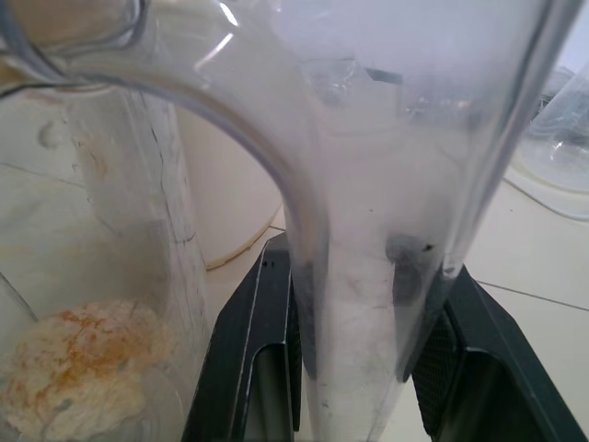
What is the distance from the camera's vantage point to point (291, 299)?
0.067 meters

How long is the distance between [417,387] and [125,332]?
0.262 feet

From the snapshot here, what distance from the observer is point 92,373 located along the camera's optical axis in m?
0.094

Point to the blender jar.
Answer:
(166, 276)

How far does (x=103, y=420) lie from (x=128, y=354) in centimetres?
1.7

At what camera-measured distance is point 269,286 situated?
69 millimetres

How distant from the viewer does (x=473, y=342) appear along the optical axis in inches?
2.39

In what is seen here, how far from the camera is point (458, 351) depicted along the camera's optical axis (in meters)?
0.061

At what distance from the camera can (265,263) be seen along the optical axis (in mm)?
73

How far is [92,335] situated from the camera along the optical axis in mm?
99

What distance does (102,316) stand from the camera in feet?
0.339

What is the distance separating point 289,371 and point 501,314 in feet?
0.135

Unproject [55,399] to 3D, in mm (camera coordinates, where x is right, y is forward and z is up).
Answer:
(-59, 89, -45)

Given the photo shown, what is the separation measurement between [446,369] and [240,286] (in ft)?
0.132

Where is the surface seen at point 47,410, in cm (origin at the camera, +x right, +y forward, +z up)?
(-6.1, 8.8, -4.7)

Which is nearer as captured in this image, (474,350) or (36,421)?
(474,350)
